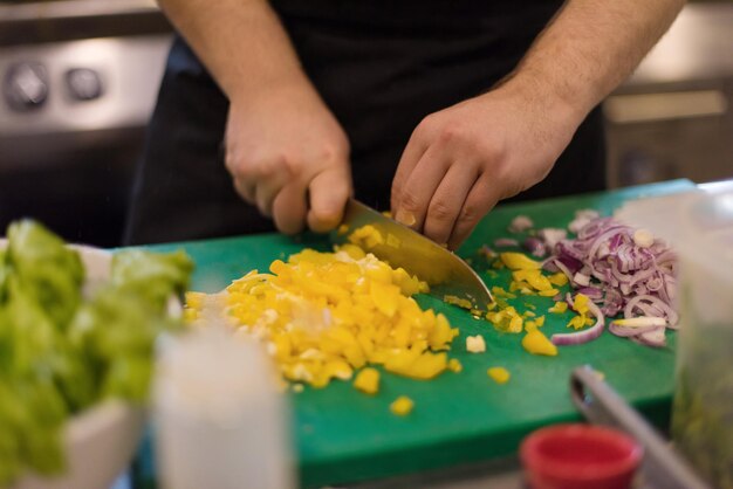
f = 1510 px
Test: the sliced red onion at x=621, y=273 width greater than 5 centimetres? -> yep
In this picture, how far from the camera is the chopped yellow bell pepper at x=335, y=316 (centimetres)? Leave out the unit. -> 119.0
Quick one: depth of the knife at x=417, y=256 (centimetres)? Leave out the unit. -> 131.3
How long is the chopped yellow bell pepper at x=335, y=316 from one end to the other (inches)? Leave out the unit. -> 8.5
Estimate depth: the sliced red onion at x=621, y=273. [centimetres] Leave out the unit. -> 130.6
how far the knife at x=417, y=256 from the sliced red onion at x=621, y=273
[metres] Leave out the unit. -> 0.177
